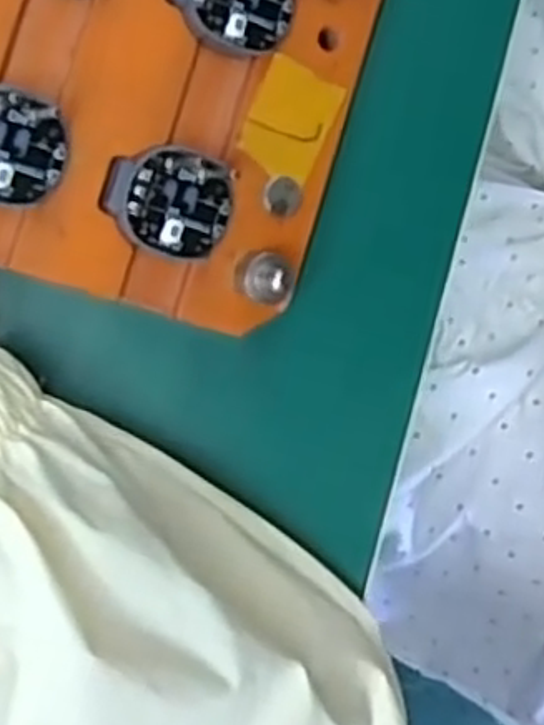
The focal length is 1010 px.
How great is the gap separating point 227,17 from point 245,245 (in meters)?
0.054

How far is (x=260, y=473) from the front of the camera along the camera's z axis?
0.884 ft

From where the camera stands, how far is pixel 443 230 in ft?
0.969

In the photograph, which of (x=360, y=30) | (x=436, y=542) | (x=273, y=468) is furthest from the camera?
(x=436, y=542)

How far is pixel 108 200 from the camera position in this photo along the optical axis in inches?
8.85

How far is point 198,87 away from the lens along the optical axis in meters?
0.229

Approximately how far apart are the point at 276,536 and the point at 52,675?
0.219 feet

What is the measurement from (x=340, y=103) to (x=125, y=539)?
0.371ft

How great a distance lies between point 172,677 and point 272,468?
0.231ft

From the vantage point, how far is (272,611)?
243 mm

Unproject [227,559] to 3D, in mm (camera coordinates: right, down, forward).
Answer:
(-11, 45, 245)

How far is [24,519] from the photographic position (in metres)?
0.215

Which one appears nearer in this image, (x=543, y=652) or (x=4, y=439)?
(x=4, y=439)

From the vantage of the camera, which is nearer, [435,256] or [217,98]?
[217,98]

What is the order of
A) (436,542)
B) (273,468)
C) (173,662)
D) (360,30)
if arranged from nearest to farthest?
(173,662) → (360,30) → (273,468) → (436,542)

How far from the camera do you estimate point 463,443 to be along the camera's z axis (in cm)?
38.8

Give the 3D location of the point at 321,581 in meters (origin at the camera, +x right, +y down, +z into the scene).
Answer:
(0.012, 0.053, 0.260)

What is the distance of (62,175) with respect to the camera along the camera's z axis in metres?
0.219

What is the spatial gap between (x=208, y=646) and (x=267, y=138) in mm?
114

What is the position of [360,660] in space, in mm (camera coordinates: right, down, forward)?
(21, 71, 255)

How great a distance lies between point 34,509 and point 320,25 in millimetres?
130

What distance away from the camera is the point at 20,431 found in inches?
8.83

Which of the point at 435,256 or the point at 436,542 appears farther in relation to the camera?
the point at 436,542
